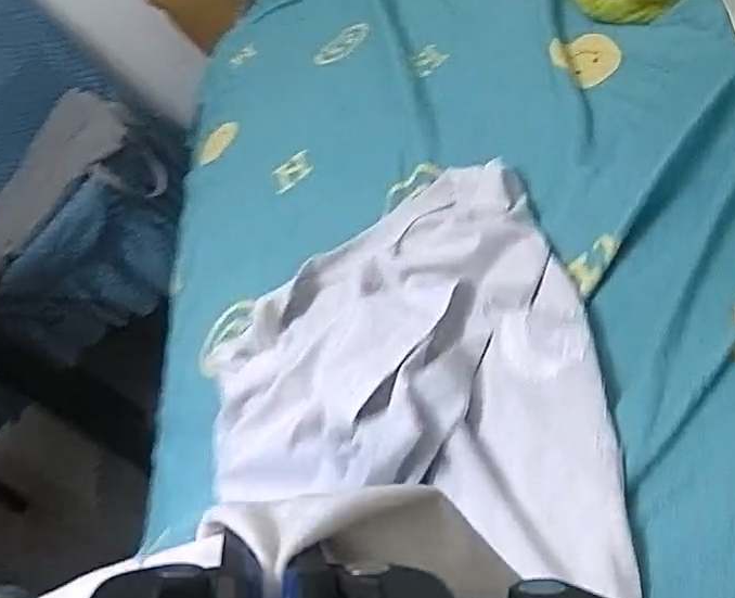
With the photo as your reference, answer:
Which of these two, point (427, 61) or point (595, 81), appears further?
point (427, 61)

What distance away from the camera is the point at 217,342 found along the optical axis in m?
0.733

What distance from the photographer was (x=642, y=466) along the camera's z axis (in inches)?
15.27

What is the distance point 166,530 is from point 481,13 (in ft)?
1.863

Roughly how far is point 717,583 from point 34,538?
154.2 centimetres

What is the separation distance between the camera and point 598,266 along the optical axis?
0.480 metres

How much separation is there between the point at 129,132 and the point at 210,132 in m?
0.295

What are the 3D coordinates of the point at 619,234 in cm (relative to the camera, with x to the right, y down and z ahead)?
(15.6, -4.0, 48.0)

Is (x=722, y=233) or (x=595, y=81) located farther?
(x=595, y=81)

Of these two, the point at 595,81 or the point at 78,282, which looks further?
the point at 78,282

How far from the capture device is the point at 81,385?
1.126 m

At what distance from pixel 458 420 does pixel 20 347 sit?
0.810 metres

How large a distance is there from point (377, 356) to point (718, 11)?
1.240 ft

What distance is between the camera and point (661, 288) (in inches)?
17.75

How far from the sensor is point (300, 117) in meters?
0.886

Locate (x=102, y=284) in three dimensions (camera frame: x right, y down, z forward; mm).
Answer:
(-432, -25, 1275)

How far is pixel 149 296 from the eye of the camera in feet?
4.284

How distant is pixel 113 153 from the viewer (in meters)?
1.226

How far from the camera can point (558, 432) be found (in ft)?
1.333

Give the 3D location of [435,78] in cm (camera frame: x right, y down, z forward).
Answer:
(6.8, -21.0, 75.2)

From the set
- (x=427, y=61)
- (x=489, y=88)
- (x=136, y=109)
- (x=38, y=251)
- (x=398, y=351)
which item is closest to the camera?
(x=398, y=351)

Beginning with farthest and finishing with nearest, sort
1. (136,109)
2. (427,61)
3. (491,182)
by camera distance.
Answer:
(136,109) > (427,61) > (491,182)

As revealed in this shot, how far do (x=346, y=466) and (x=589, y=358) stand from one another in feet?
0.511
